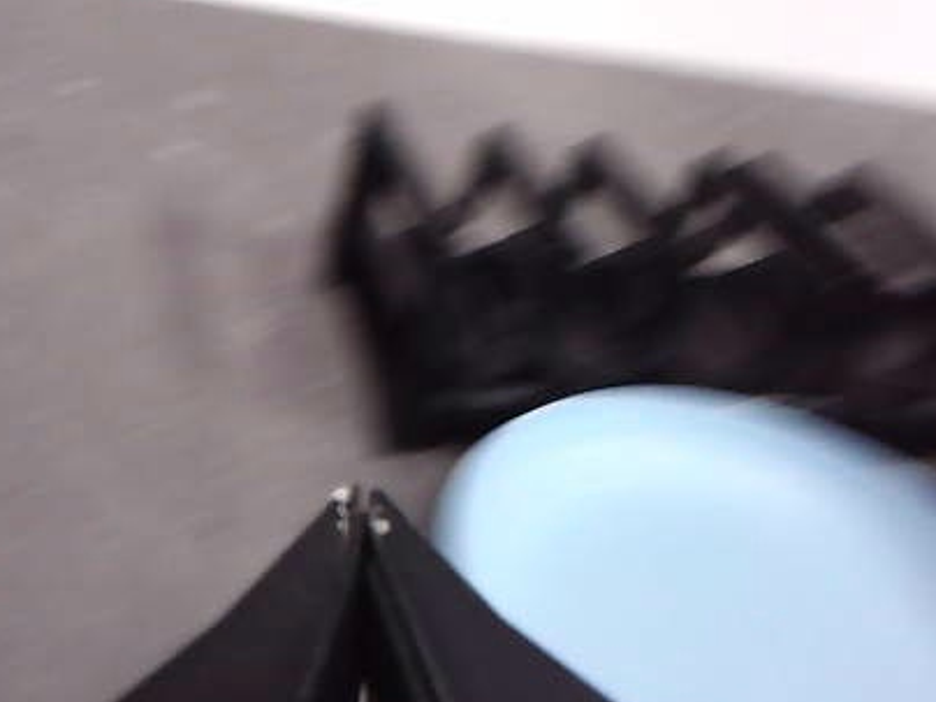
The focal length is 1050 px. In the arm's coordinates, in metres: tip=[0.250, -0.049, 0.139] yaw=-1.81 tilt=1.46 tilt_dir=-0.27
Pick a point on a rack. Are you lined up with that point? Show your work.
Rack: pixel (689, 300)
Where the gripper would land if lowered vertically: below the image
Gap right in the image ~ 0.157 m
Gap up in the image ~ 0.283 m
Image right, in the arm's axes = (cos(yaw), sin(yaw)) = (cos(-1.81), sin(-1.81)) = (-0.237, -0.972)
Image up, in the arm's axes = (-sin(yaw), cos(yaw)) = (0.972, -0.237)
Move = gap right * image right + gap up * image up = 0.157 * (-0.237, -0.972) + 0.283 * (0.972, -0.237) = (0.238, -0.220) m
Target = tip + move = (0.250, -0.049) + (0.238, -0.220) = (0.488, -0.269) m
Distance to move = sqrt(0.238**2 + (-0.220)**2) = 0.324 m
Lined up (within 0.02 m)? 0.324 >= 0.02, so no
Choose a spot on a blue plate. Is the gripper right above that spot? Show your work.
Blue plate: pixel (714, 559)
Where the gripper would land if lowered vertically: below the image
Gap right in the image ~ 0.142 m
Gap up in the image ~ 0.159 m
Image right, in the arm's axes = (cos(yaw), sin(yaw)) = (cos(-1.81), sin(-1.81)) = (-0.237, -0.972)
Image up, in the arm's axes = (-sin(yaw), cos(yaw)) = (0.972, -0.237)
Move = gap right * image right + gap up * image up = 0.142 * (-0.237, -0.972) + 0.159 * (0.972, -0.237) = (0.121, -0.176) m
Target = tip + move = (0.250, -0.049) + (0.121, -0.176) = (0.371, -0.225) m
Distance to move = sqrt(0.121**2 + (-0.176)**2) = 0.214 m
Lined up (within 0.02 m)? 0.214 >= 0.02, so no
